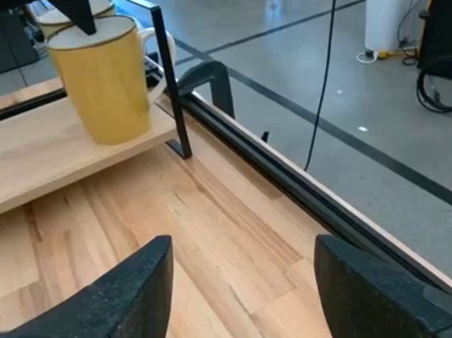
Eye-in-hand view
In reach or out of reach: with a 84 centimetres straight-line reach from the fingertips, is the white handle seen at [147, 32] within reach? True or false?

True.

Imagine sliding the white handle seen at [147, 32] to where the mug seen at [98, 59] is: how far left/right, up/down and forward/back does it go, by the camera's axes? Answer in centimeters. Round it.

Left by 4 centimetres / down by 4 centimetres / back by 3 centimetres.

